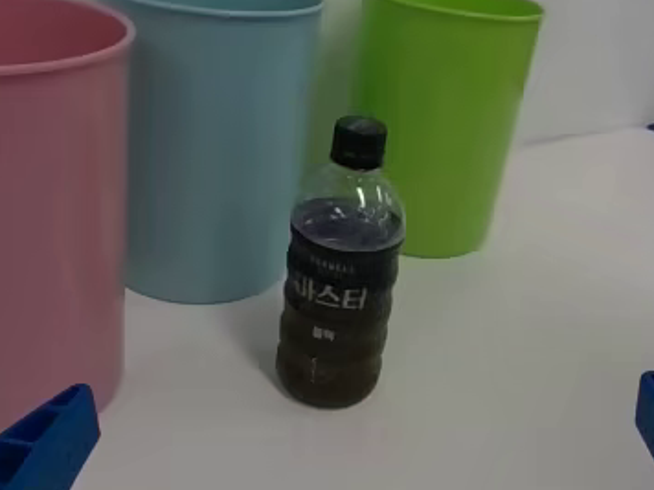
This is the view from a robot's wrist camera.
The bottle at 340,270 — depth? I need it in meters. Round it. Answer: 0.41 m
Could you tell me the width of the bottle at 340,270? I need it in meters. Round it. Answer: 0.07 m
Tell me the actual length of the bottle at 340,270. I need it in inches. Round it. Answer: 7 in
